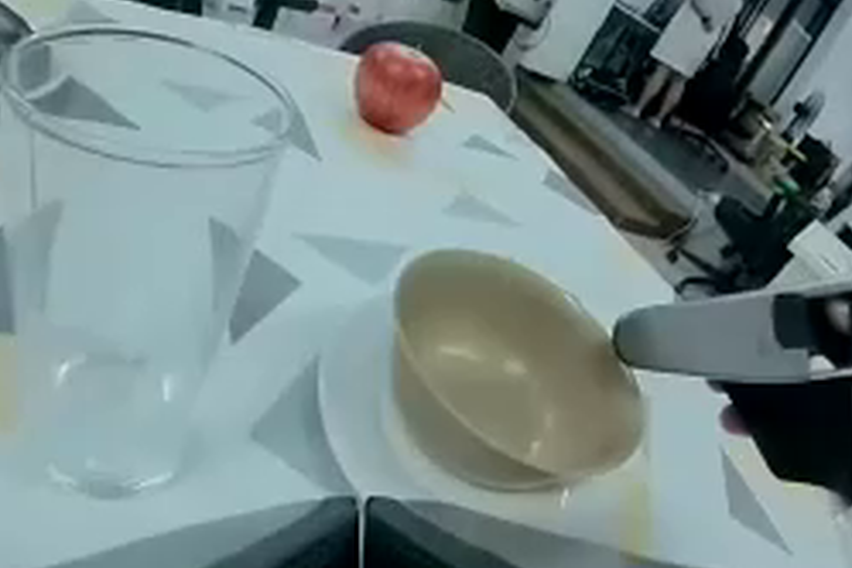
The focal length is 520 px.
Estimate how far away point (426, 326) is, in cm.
23.3
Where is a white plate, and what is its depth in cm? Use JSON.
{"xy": [357, 408], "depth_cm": 20.3}
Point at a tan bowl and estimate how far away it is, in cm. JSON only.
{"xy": [508, 364], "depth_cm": 24.3}
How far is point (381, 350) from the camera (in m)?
0.236
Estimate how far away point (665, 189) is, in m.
2.843
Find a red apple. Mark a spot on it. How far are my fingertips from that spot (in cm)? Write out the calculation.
Where the fingertips would meet: at (390, 482), depth ~ 11.0 cm
Red apple: at (398, 87), depth ~ 42.7 cm
Ahead = object depth - fingertip depth = 42.7 - 11.0 = 31.7 cm
Right of the fingertips ~ 2.9 cm
Down from the fingertips ~ -18.7 cm
Distance = sqrt(ahead**2 + right**2 + down**2) = sqrt(31.7**2 + 2.9**2 + (-18.7)**2) = 36.9 cm
